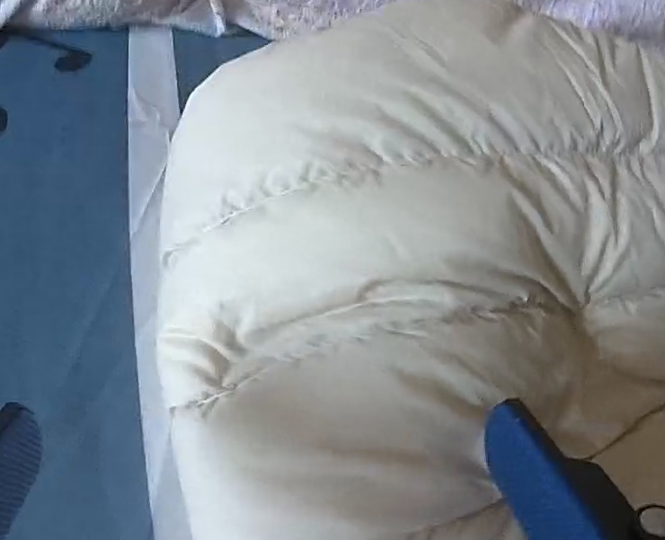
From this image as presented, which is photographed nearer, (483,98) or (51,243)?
(483,98)

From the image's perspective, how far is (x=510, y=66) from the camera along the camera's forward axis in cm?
16.0

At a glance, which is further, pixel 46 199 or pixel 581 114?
pixel 46 199

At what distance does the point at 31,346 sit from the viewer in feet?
0.619

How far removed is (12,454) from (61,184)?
0.596ft

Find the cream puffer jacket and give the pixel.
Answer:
(412,301)

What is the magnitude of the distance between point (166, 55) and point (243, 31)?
6.0cm

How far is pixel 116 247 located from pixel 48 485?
0.351ft

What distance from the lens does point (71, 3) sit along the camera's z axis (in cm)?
27.7

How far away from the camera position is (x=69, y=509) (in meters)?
0.159

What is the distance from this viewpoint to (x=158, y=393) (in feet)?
0.637

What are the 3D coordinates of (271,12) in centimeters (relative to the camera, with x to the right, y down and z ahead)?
(-3.6, -16.9, 33.2)

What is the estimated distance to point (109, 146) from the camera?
25.7 centimetres

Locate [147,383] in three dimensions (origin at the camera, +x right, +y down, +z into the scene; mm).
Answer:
(-68, 43, 195)

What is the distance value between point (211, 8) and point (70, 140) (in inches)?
5.56

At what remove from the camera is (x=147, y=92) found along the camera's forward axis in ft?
0.938

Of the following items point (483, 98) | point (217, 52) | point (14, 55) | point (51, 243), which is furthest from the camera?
point (217, 52)

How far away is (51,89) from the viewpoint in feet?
0.879
